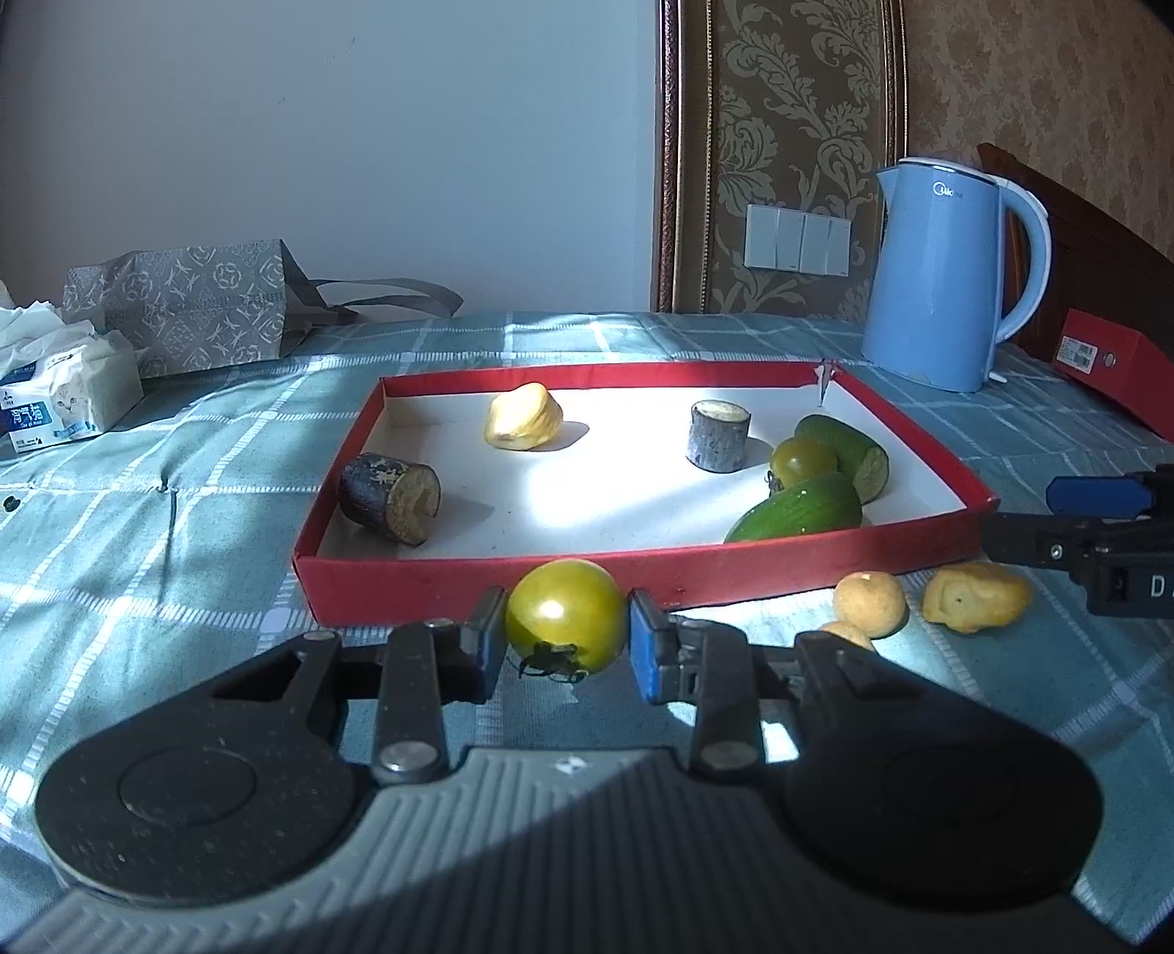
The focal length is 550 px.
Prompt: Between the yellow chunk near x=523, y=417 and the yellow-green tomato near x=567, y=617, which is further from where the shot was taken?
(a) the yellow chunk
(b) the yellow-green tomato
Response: a

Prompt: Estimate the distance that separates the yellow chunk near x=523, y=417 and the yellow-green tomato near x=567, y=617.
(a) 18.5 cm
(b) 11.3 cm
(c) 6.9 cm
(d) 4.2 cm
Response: a

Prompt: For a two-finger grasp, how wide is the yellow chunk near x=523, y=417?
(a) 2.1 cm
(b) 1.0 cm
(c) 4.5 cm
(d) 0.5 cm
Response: c

